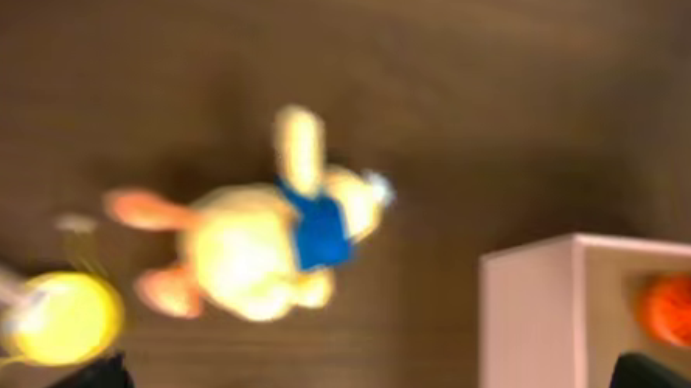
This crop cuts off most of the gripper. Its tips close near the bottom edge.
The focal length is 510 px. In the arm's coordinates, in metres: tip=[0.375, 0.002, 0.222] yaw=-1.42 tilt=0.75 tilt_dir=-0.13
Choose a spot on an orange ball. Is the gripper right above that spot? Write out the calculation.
Orange ball: pixel (677, 306)
Where the gripper would land: (277, 349)
Gap right in the image ≈ 0.292 m
Gap up in the image ≈ 0.032 m
Image right, in the arm's axes = (cos(yaw), sin(yaw)) = (cos(-1.42), sin(-1.42)) = (0.150, -0.989)
Image up, in the arm's axes = (-sin(yaw), cos(yaw)) = (0.989, 0.150)
Move = gap right · image right + gap up · image up = 0.292 · (0.150, -0.989) + 0.032 · (0.989, 0.150) = (0.075, -0.284) m
Goal = tip + move = (0.375, 0.002) + (0.075, -0.284) = (0.450, -0.282) m
Length of the move = √(0.075² + (-0.284)²) = 0.294 m
Lined up (within 0.02 m)? 0.294 ≥ 0.02, so no
